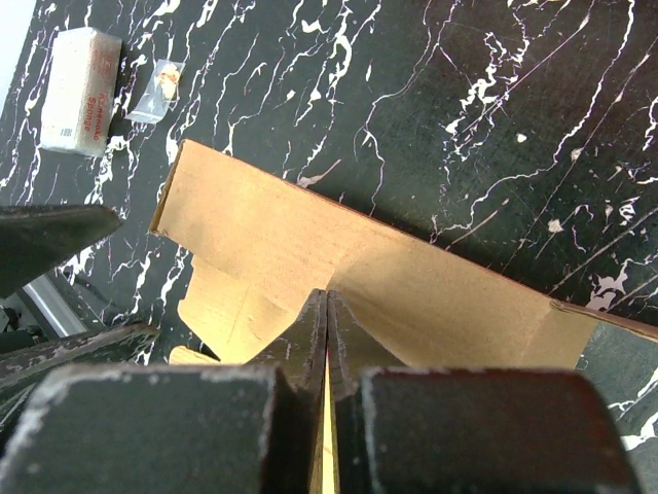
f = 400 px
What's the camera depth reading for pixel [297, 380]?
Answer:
7.1 cm
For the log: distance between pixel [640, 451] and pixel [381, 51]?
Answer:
24.8 cm
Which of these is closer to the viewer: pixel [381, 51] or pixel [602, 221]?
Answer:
Pixel [602, 221]
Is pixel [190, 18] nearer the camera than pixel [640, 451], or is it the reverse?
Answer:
Pixel [640, 451]
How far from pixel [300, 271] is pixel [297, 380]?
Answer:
9.0 cm
